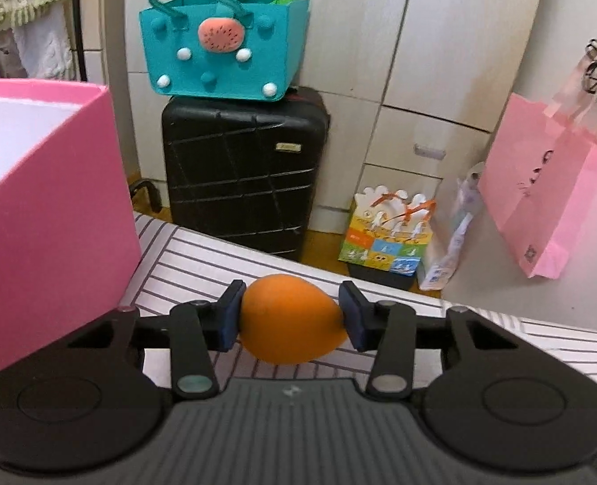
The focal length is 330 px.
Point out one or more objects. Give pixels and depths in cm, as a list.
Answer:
- black suitcase (241,172): 69.4 cm
- striped table (197,260): 19.8 cm
- teal felt bag (224,52): 52.4 cm
- orange egg-shaped sponge (290,325): 13.3 cm
- colourful small gift bag (388,238): 93.7 cm
- pink paper bag (548,194): 45.3 cm

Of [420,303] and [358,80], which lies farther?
[358,80]

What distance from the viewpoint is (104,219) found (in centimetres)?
13.6

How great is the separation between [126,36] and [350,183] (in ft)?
2.550

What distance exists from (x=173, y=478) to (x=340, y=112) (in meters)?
0.868

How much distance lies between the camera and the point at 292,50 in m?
0.578

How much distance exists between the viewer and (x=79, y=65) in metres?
0.524

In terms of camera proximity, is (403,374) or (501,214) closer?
(403,374)

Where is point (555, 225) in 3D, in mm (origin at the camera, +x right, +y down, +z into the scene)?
(420, -16, 424)

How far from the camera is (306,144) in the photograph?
0.650m

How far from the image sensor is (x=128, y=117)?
98.2cm

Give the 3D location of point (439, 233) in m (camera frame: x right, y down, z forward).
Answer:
(0.418, -0.021, 0.923)

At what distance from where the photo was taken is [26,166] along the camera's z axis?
7.6 cm

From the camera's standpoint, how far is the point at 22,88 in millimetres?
112

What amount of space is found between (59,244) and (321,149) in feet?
2.030

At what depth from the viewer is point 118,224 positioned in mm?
153

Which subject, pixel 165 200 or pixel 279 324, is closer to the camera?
pixel 279 324

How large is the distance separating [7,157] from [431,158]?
0.955 meters
